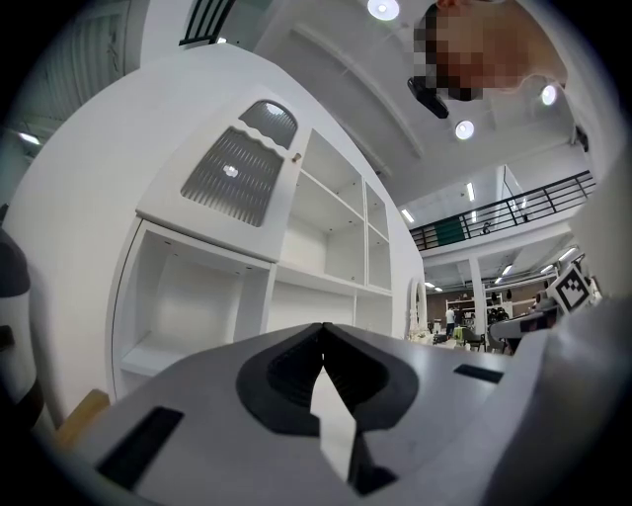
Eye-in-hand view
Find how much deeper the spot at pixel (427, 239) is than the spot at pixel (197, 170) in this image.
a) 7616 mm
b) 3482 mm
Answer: b
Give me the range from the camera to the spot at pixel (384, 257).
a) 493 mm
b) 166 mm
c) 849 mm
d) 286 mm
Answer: c
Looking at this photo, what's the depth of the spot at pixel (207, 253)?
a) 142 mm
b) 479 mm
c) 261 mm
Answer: c
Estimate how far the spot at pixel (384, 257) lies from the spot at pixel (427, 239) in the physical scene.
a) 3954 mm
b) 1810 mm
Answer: a
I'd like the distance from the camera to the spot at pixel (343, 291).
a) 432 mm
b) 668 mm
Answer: b
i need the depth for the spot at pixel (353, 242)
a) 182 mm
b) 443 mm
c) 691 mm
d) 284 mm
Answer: c
